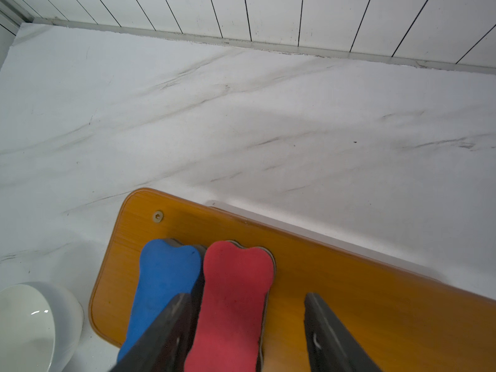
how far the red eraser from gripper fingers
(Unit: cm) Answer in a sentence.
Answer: I'd put it at 2.8 cm.
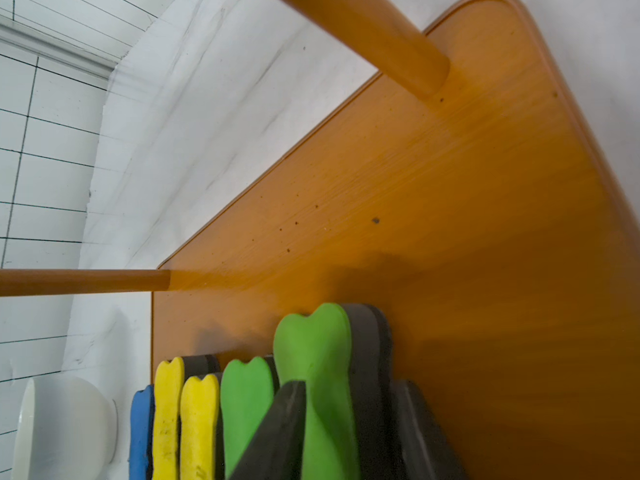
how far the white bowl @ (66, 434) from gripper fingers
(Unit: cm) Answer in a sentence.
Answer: I'd put it at 32.2 cm.
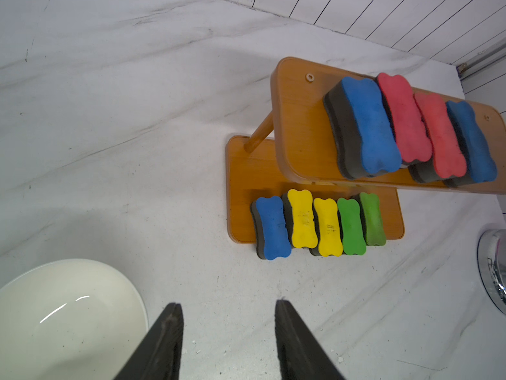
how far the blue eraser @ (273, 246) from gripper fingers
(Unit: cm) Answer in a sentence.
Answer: I'd put it at 17.1 cm.
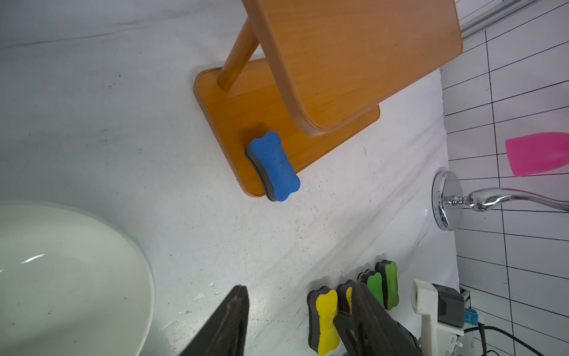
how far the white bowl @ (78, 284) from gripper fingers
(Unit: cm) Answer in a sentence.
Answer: I'd put it at 17.4 cm.
